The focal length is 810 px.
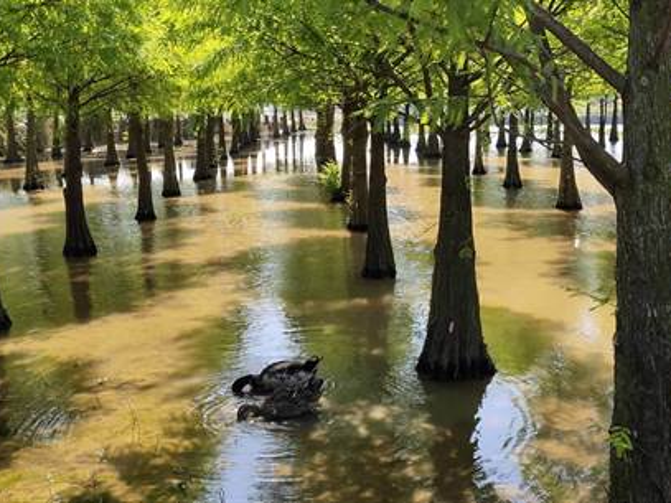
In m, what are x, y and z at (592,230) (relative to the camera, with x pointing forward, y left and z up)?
(23.31, -7.40, 0.62)

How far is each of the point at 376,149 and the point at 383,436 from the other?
870 centimetres

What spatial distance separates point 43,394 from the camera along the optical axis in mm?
11083

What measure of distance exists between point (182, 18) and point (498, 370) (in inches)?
316

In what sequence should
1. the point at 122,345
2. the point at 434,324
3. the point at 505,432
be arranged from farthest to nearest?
the point at 122,345 → the point at 434,324 → the point at 505,432

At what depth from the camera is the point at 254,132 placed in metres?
74.2

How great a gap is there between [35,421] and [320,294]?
7214 mm

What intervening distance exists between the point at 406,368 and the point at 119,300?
707 centimetres

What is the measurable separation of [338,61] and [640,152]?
818 centimetres

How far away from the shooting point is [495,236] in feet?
73.3

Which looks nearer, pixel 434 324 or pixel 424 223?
pixel 434 324

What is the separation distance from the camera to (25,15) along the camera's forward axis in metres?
11.3

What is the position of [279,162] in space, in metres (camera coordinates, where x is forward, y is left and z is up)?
(51.24, 3.54, 5.62)

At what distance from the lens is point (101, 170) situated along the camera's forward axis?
4660cm

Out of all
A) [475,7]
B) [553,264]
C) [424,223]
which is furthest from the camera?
[424,223]

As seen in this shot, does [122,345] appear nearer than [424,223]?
Yes

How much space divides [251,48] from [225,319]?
4.89 meters

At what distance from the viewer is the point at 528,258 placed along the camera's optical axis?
1934 centimetres

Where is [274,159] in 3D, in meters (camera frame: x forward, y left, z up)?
(54.08, 4.06, 6.15)

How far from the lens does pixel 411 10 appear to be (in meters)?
4.08

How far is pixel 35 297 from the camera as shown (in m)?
16.9

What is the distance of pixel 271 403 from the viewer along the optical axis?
1000 centimetres

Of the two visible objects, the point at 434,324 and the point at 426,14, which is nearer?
the point at 426,14
